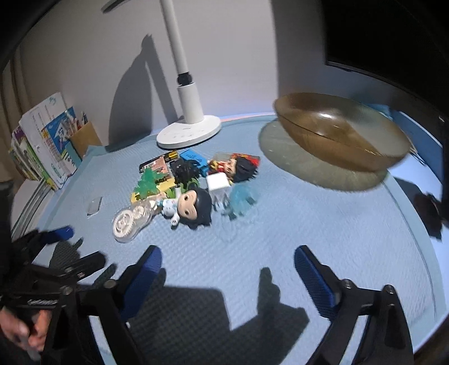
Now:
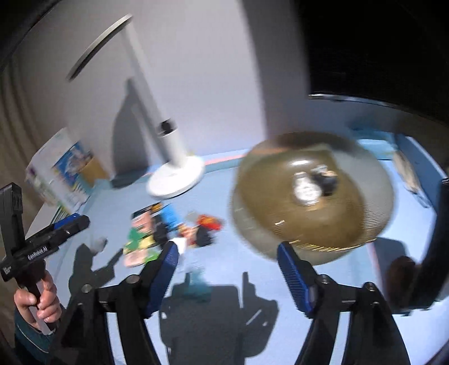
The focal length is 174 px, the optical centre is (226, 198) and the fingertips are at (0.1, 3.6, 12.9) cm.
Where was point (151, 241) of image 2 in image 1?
[170, 183]
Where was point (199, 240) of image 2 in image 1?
[238, 173]
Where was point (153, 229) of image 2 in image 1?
[172, 172]
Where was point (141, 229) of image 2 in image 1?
[160, 171]
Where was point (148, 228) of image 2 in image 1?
[167, 171]
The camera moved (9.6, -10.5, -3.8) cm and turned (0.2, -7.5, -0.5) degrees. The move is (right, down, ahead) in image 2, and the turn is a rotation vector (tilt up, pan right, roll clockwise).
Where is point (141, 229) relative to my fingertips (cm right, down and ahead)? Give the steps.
Match in image 1: (160, 171)
Lens distortion: too large to triangulate
Depth: about 31.4 cm
Right of the camera: about -16.9 cm
Down from the camera: about 6.2 cm
Offset = (right, down, depth) - fingertips = (-16.9, 6.2, 31.4) - (0.1, 3.6, 12.9) = (-17.0, 2.6, 18.5) cm
If I closed now, would that point be between the fingertips? no
